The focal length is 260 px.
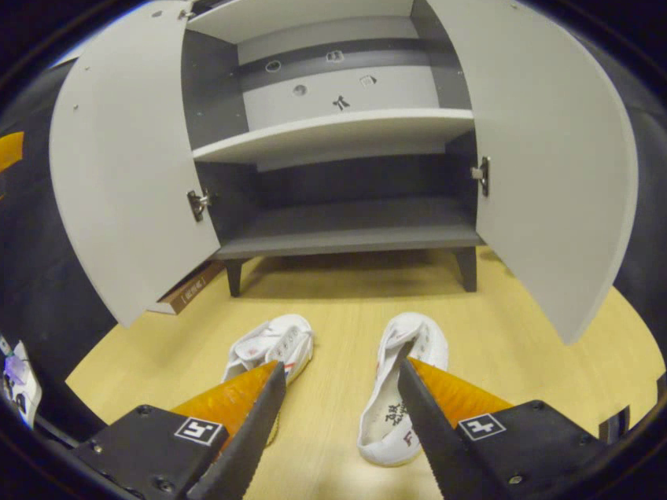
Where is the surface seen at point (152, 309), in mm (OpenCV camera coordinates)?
(-430, 151, 471)

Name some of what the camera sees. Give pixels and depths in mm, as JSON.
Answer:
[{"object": "shoe cabinet", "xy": [338, 229], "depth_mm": 443}, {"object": "wooden floor", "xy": [519, 348], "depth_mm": 262}]

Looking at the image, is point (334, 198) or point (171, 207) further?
point (334, 198)

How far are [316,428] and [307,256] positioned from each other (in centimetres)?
46.8

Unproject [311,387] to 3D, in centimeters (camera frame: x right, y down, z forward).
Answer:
(-2.8, 20.0, 27.7)

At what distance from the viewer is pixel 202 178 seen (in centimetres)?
40.2

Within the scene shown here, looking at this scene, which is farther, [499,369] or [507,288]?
[507,288]

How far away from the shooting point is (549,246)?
0.163m

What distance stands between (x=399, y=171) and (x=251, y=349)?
522 millimetres

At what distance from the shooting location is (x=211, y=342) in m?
0.377

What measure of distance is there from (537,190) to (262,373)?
27.7cm

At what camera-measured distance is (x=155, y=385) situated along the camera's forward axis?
27.7 centimetres

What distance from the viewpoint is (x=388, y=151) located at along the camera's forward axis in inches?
21.24

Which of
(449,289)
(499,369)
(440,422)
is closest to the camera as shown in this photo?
(440,422)

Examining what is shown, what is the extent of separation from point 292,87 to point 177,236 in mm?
502

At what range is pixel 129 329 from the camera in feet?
1.388

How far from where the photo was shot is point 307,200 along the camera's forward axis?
637mm

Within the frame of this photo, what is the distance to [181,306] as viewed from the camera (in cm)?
47.1
